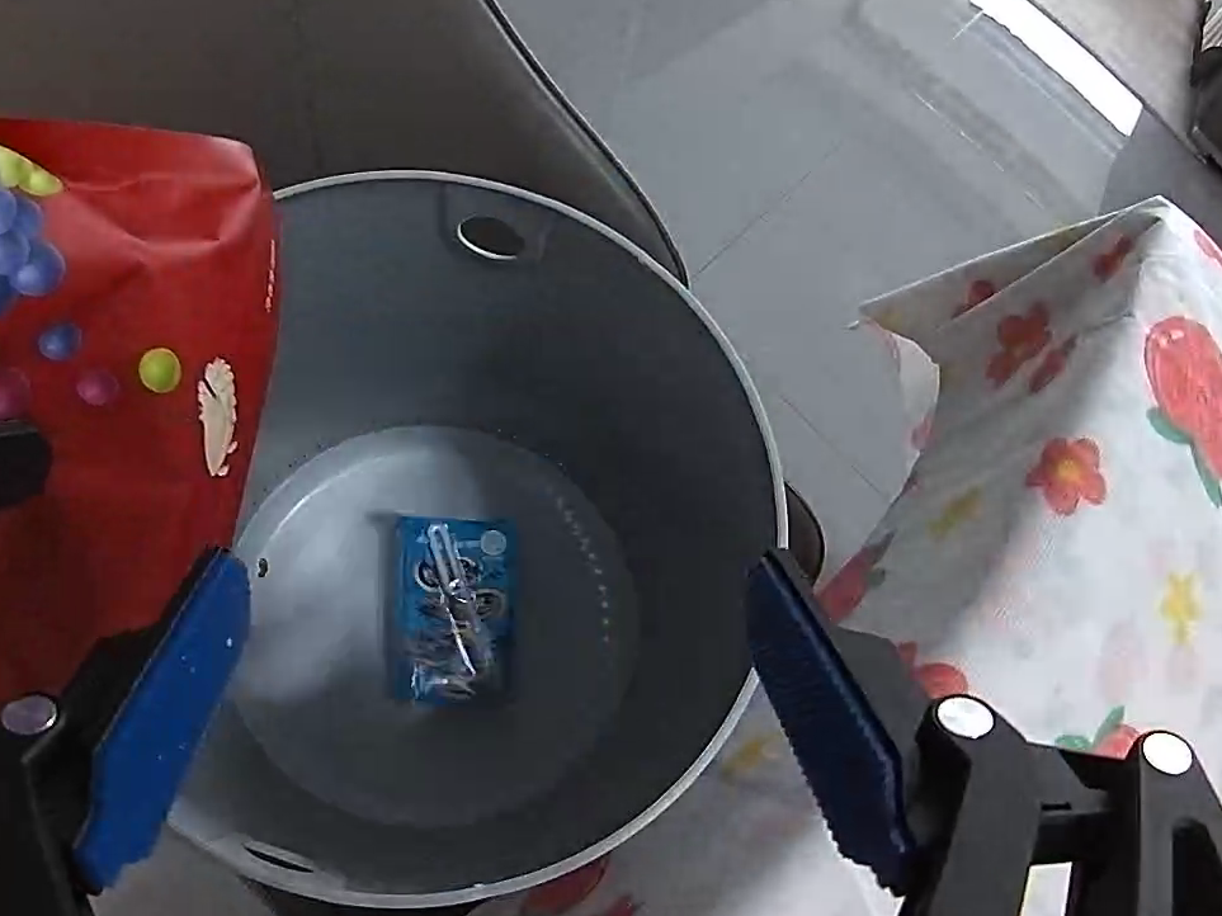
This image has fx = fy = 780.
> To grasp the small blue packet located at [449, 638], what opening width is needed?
Maybe 2.6in.
